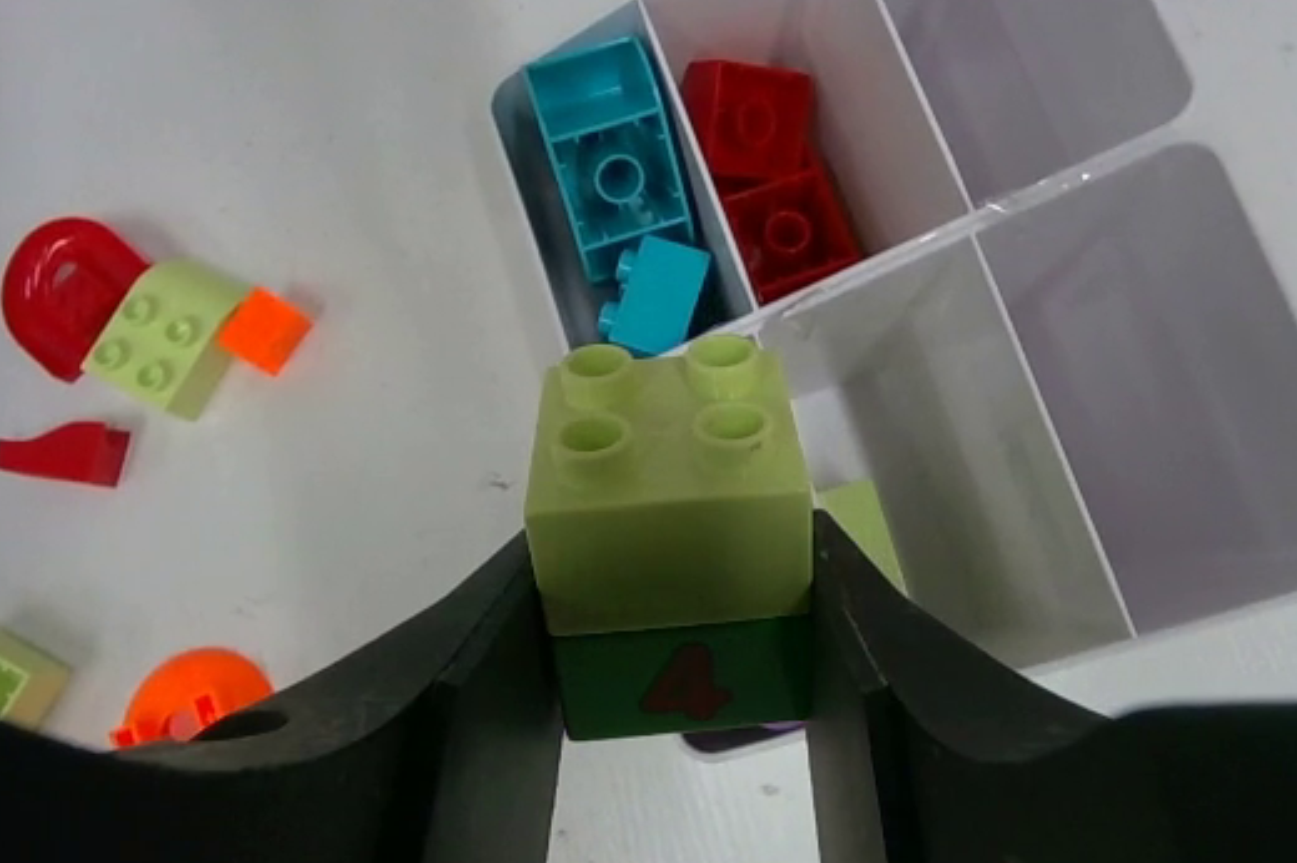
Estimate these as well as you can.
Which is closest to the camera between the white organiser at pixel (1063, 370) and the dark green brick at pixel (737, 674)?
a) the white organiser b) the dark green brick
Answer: b) the dark green brick
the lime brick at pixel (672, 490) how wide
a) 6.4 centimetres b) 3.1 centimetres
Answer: b) 3.1 centimetres
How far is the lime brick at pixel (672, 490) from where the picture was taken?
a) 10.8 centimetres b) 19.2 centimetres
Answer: a) 10.8 centimetres
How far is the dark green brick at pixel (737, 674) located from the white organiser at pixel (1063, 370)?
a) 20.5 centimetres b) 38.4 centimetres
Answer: a) 20.5 centimetres
